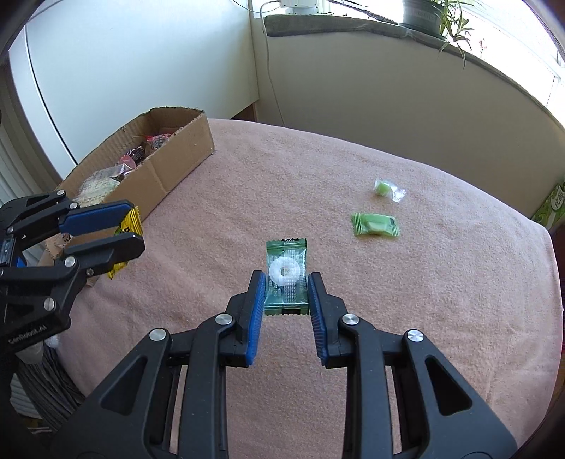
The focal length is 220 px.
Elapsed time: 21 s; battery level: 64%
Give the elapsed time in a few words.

21 s

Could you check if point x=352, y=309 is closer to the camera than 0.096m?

No

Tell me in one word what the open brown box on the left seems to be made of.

Cardboard

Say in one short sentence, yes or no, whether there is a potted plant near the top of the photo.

Yes, there is a potted plant near the top.

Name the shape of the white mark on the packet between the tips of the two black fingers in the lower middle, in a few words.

A round ring

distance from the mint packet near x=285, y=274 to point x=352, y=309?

Roughly 0.071m

